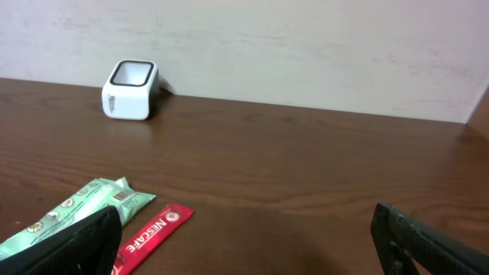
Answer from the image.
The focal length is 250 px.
Query: I need the offset from my fingertips to the red packet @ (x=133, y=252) along my own left/right, up/down and forward/back axes. Tell me briefly.
Result: 10.9 centimetres left, 13.6 centimetres down and 10.2 centimetres forward, gripper frame.
Query: How big is the sideways gap from the hand to the mint-green pouch, and which way? Tell me briefly.
Result: Estimate: 16.2 centimetres left.
